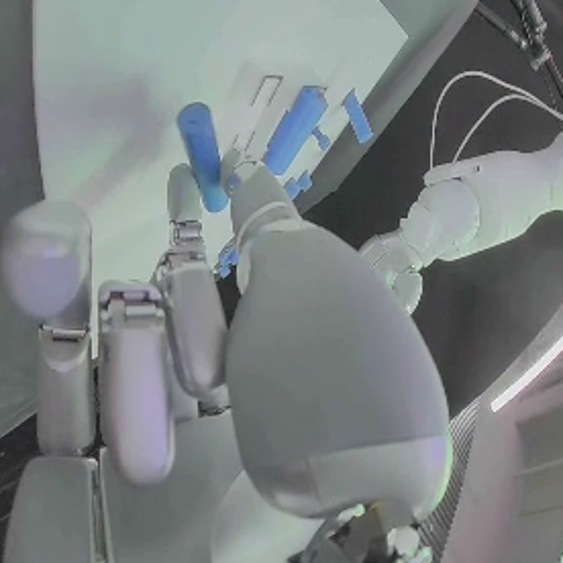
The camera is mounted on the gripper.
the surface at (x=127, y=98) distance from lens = 93 mm
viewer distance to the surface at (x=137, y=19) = 70 mm
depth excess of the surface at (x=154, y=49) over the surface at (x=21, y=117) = 22 mm
